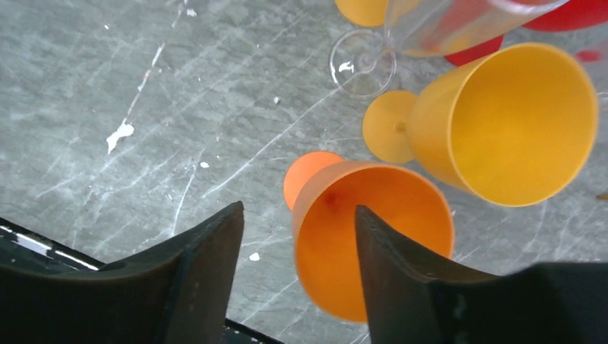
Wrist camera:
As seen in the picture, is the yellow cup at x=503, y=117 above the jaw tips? yes
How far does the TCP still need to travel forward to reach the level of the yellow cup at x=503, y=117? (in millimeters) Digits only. 81
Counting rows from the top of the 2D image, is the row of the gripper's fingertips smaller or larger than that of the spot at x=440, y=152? larger
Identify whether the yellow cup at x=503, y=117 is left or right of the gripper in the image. right
